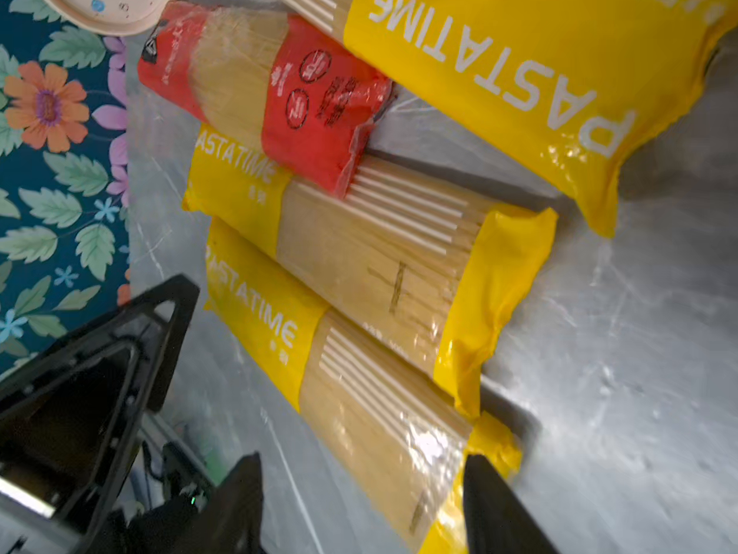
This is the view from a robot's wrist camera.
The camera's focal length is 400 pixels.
Query: When the yellow pack @ (x=551, y=20) is pulled away from the red-ended pack @ (x=245, y=67), which side of the yellow pack @ (x=551, y=20) goes first, left or right?
1. left 2. right
Result: 2
Query: Which one, the red-ended pack @ (x=245, y=67) or the yellow pack @ (x=551, y=20), is not the rightmost of the two?
1. the yellow pack 2. the red-ended pack
Result: 2
Query: If the camera fired its flash, would the red-ended pack @ (x=245, y=67) catch more of that light than the yellow pack @ (x=551, y=20)?
1. yes 2. no
Result: 2
